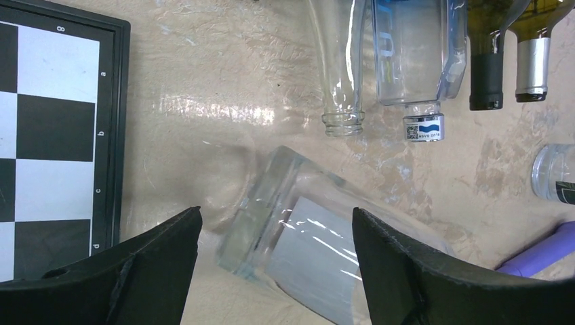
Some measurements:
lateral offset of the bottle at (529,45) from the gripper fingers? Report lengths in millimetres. 277 millimetres right, roughly.
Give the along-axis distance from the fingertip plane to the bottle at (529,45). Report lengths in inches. Approximately 9 inches.
